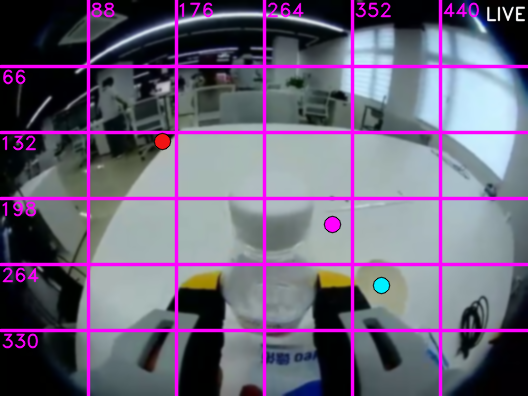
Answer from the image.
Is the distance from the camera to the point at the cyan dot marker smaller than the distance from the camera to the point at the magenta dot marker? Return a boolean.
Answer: true
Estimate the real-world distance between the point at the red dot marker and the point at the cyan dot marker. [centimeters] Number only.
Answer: 317.3
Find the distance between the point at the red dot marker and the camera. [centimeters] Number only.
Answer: 244.3
